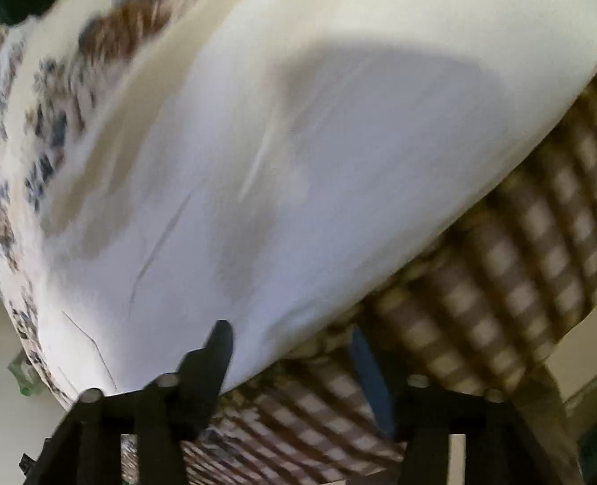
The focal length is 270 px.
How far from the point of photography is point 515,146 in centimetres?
7.7

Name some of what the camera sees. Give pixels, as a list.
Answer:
- pants [316,145]

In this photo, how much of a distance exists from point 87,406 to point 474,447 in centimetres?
11.2

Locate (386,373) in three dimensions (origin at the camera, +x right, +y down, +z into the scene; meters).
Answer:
(0.029, 0.043, 0.079)

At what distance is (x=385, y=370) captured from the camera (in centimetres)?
8.1

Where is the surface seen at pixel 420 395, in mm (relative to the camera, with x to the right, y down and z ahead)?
(37, 45, 66)

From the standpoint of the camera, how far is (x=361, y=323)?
0.379 feet

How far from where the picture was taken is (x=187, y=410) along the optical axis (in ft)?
0.20

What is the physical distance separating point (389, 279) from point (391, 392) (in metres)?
0.05

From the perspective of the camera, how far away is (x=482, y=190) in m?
0.09

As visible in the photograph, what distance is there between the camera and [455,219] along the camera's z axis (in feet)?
0.31

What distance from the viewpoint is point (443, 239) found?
0.321 feet

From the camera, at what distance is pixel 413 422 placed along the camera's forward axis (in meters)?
0.06
